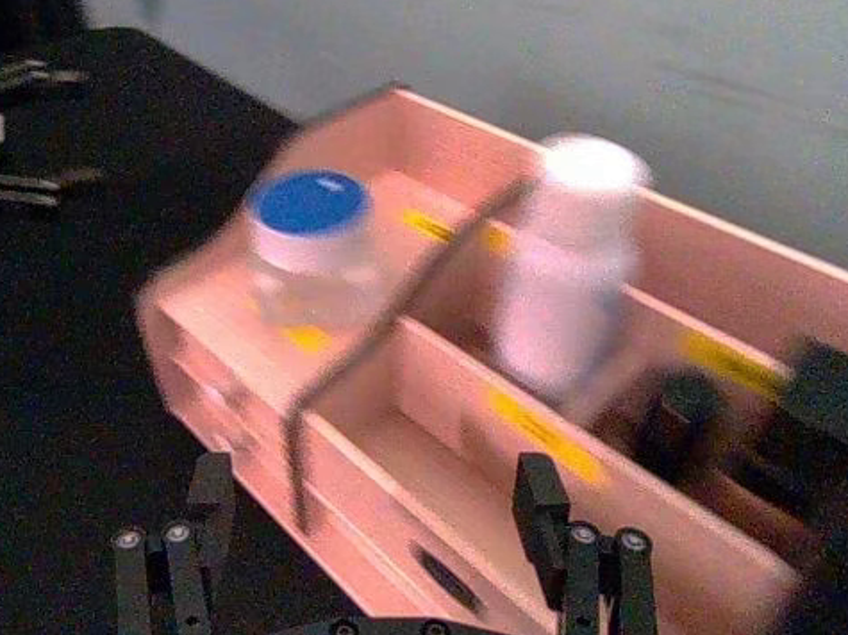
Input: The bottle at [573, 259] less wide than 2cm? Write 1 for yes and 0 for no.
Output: 0
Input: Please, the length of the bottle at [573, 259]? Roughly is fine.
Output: close to 10cm
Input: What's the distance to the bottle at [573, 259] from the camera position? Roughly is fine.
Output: Looks like 24cm.
